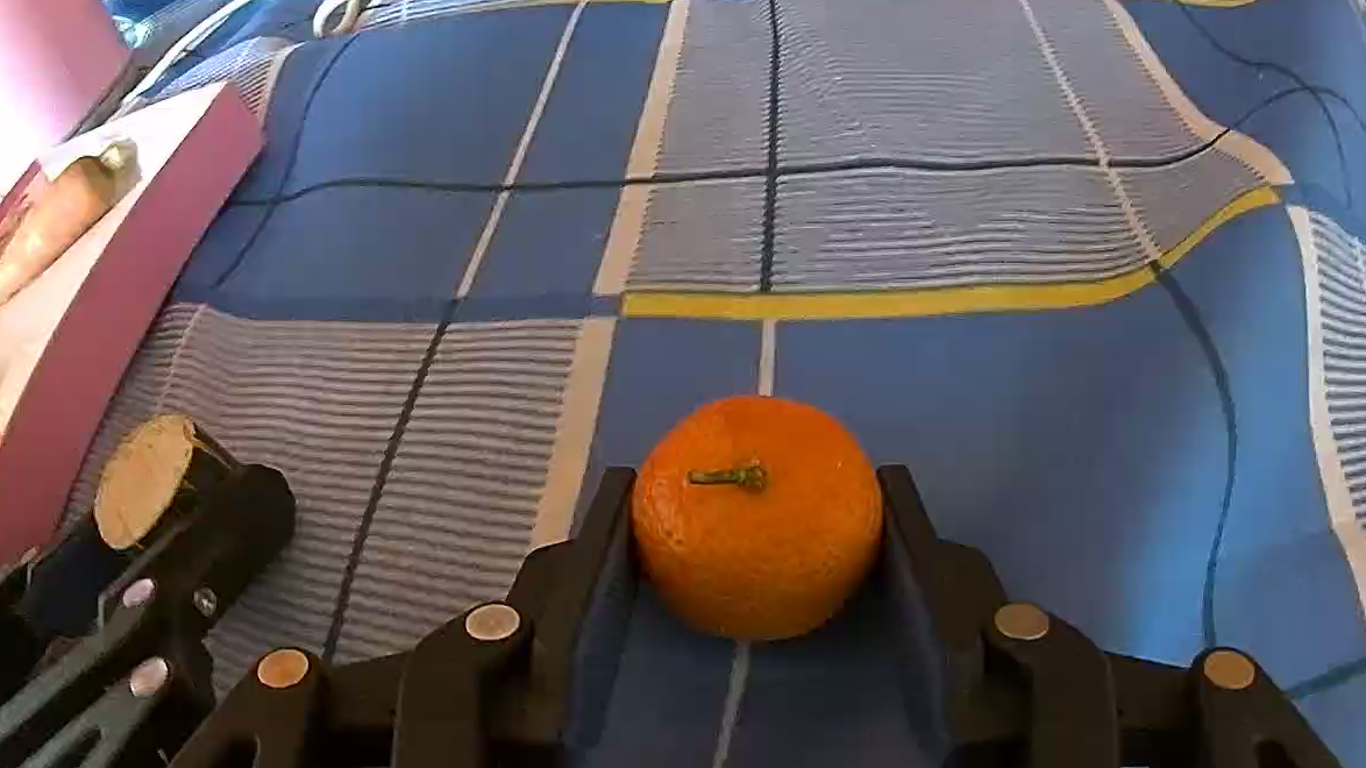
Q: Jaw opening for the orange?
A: It measures about 1.5 inches.
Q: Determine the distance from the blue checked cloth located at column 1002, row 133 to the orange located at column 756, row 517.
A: Estimated: 5.8 inches.
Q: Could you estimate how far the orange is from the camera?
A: Looks like 3.8 inches.
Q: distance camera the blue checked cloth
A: It's roughly 7.8 inches from the lens.
